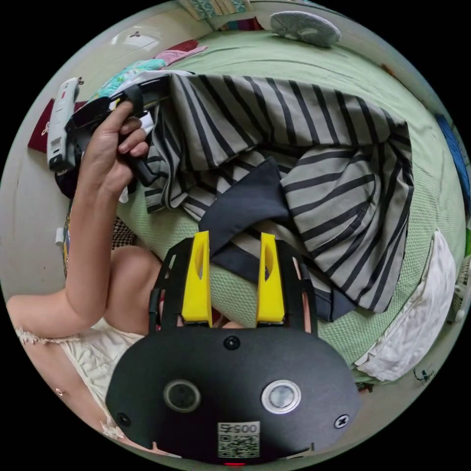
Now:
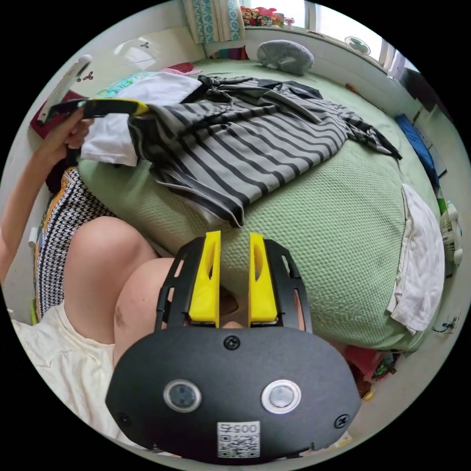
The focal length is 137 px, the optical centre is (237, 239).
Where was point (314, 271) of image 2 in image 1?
hidden
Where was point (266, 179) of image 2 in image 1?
[248, 253]
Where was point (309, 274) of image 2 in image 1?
hidden
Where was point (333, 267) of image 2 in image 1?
hidden
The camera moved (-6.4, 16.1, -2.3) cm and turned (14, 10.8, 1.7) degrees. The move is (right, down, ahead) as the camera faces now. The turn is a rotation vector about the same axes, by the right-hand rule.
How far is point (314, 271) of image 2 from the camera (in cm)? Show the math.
Same point in image 1: hidden, so can't triangulate
Depth ≈ 18.4 cm
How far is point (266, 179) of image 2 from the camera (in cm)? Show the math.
Same point in image 1: (248, 253)
Lens distortion: small
Without the rotation = (248, 253) rotated by (-14, -10.8, -1.7) degrees = (223, 289)
Parallax in y = 289 - 179 = 110 px
Pixels from centre = 289 - 239 = 50 px
Depth = (focal length · move down - pixels from centre · move ahead) / parallax = (137 · 16.1 - 50 · (-2.3)) / 110 = (2205.7 - (-115)) / 110 = 2320.7 / 110 = 21.1 cm
